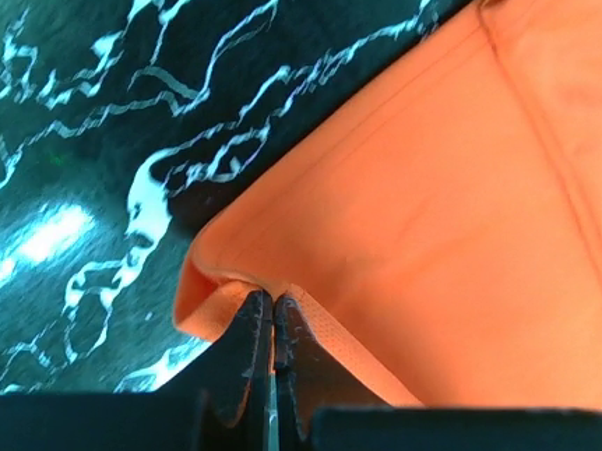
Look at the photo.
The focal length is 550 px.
**Question:** the depth at point column 566, row 398? Reply in plain English.
**Answer:** It's 302mm away.

**Question:** How far does point column 312, row 154 lie from the point of view of this shot? Reply in plain English.
**Answer:** The depth is 204mm.

**Question:** At what distance from the camera does point column 599, row 243 appear? Reply in plain English.
**Answer:** I'd say 267mm.

**Question:** What depth does the camera see point column 412, row 97 at? Reply in plain English.
**Answer:** It's 209mm away.

**Question:** How far off is point column 87, row 363 from whoever took this picture? Reply in plain English.
**Answer:** The depth is 207mm.

**Question:** Guess how far point column 95, row 183 is from the lens. Reply in plain English.
**Answer:** Depth: 184mm.

